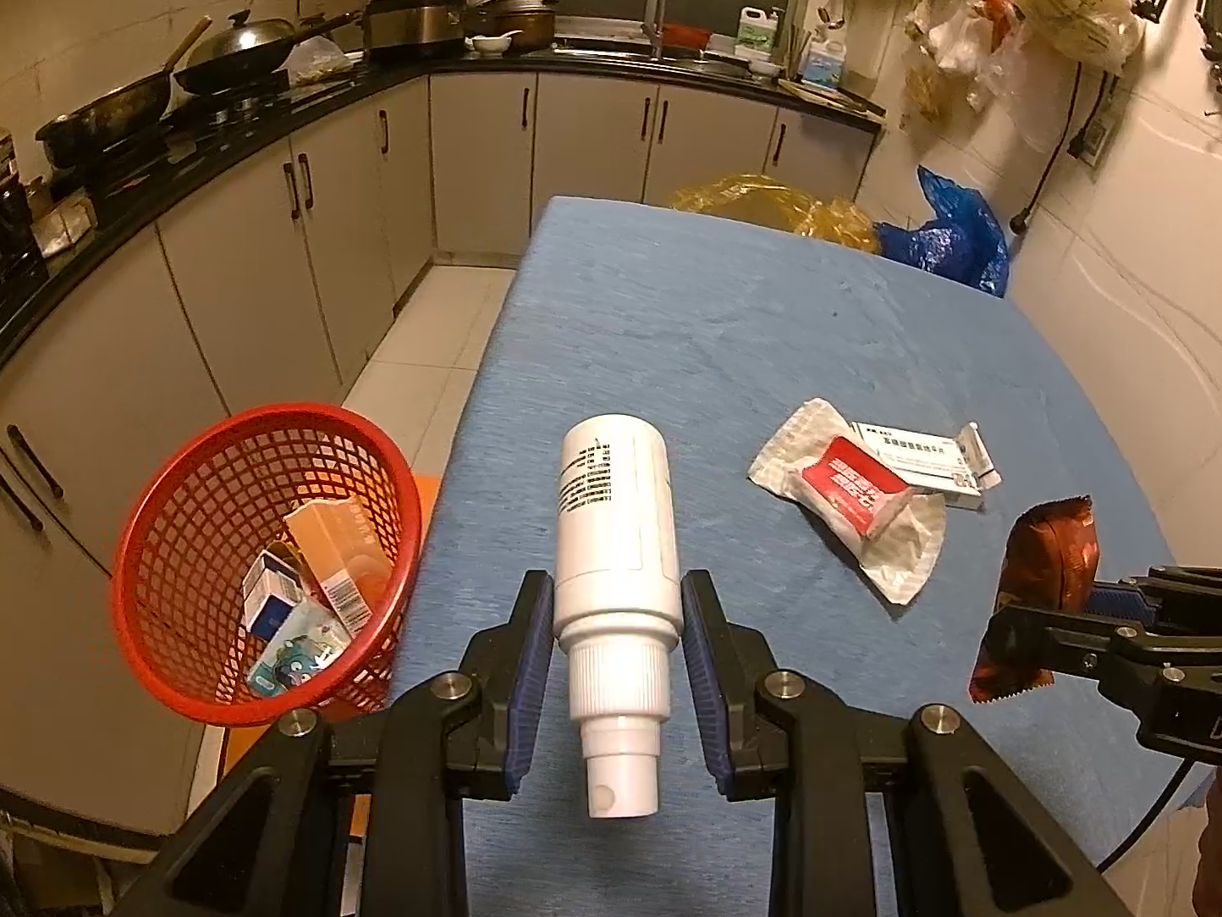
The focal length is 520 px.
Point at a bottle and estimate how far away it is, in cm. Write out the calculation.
Position in the image: (618, 532)
Endpoints: (554, 618), (682, 614)
Apparent span = sqrt((682 - 554)**2 + (618 - 614)**2) = 128 px
Physical span ~ 2.7 cm
Depth = focal length * physical span / apparent span = 520 * 2.7 / 128 = 11.0 cm
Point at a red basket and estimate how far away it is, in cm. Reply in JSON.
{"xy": [199, 532], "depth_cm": 26.9}
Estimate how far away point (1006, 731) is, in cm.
20.3
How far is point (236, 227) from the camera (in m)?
0.68
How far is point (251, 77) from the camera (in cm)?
74.2
